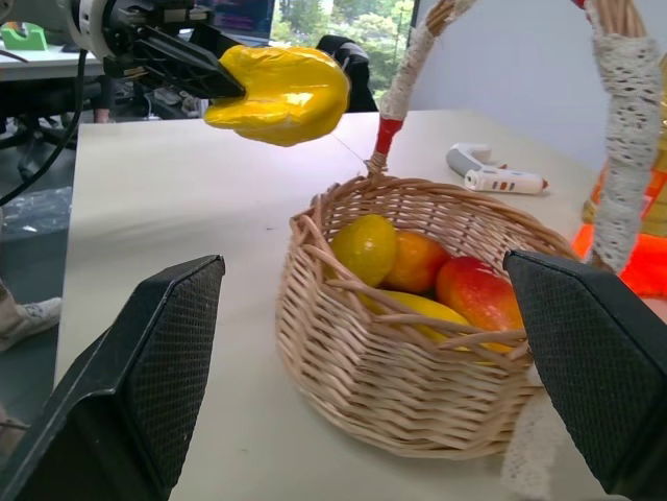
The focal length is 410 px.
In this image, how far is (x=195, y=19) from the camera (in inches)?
11.49

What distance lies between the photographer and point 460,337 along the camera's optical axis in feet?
0.593

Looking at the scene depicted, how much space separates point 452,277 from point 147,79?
256 millimetres

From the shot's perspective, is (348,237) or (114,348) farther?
(348,237)

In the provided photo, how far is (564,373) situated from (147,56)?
282 mm

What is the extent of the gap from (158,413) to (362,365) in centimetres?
15.1

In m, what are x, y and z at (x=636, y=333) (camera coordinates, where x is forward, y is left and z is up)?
(0.062, -0.047, -0.013)

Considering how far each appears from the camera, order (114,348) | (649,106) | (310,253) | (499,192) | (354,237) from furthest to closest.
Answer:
(499,192)
(354,237)
(310,253)
(649,106)
(114,348)

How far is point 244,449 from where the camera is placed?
0.744 feet

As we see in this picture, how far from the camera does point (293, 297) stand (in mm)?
234

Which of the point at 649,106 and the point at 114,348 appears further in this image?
the point at 649,106

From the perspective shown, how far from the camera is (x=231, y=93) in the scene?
248 millimetres

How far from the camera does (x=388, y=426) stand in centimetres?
21.2

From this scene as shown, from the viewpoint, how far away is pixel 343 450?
0.758 ft

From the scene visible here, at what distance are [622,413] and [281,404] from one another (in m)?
0.216

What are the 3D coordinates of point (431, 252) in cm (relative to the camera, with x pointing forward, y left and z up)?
(32.7, -8.2, -0.2)

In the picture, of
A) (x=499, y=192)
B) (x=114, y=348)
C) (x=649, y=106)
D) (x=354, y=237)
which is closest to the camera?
(x=114, y=348)

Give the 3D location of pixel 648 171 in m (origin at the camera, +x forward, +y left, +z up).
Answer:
(0.155, -0.122, 0.030)

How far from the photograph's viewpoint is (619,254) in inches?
6.35

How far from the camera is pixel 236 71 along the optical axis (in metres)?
0.246

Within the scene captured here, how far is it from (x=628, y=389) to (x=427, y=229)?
0.283 m

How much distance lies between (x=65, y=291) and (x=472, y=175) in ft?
1.638

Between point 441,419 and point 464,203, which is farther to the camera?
point 464,203
